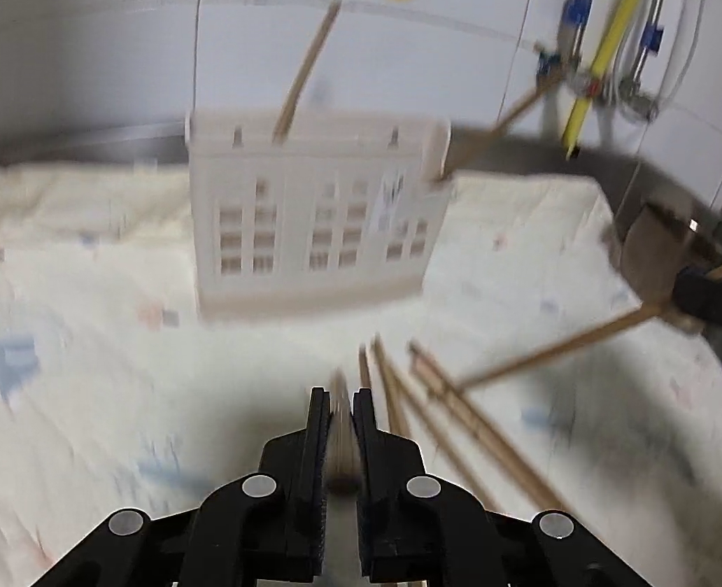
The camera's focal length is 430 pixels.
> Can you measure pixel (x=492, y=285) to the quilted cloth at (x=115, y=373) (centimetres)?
34.0
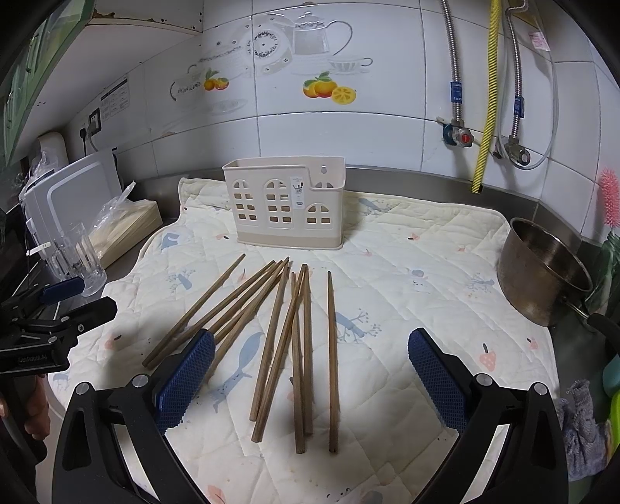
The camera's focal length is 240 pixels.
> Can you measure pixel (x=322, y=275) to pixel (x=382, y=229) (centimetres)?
17.2
